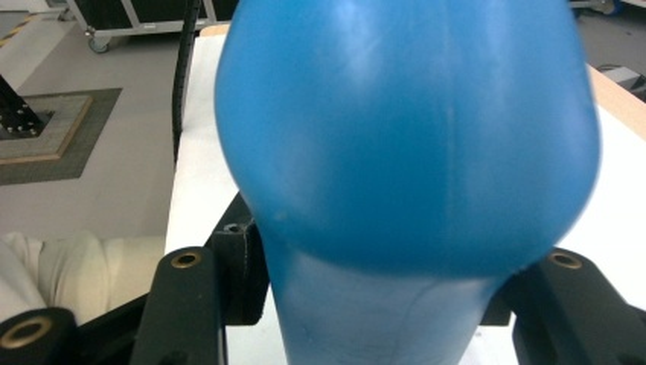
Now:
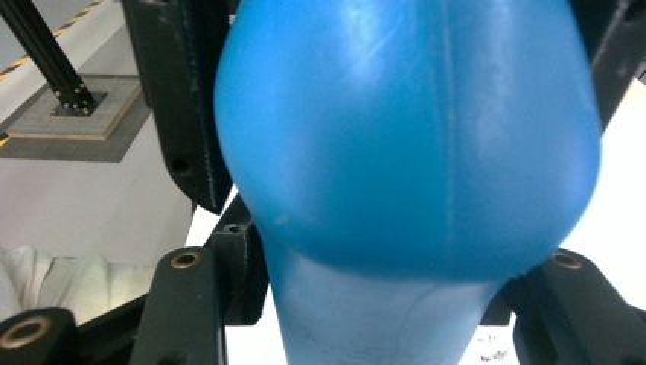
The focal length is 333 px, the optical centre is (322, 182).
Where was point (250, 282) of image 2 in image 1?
on the gripper
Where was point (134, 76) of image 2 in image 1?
[80, 92]
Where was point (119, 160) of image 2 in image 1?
[78, 176]
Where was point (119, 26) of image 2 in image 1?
[53, 46]
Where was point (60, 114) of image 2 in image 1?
[4, 139]
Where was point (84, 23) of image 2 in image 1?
[14, 45]
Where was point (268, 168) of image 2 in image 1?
moved
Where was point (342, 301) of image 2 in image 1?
moved
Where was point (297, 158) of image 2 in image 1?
moved
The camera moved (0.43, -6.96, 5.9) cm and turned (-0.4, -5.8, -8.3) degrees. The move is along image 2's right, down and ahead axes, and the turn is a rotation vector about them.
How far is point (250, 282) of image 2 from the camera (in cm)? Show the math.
Same point in image 1: it moves with the camera, so can't triangulate
Estimated depth ≈ 7.9 cm
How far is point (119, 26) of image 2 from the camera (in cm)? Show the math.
Same point in image 1: (53, 46)
Lens distortion: small
Without the rotation = (53, 46) rotated by (0.4, 5.8, 8.3) degrees = (124, 20)
Parallax in y = 20 - 26 = -6 px, too small to triangulate
Estimated depth ≈ 199.9 cm
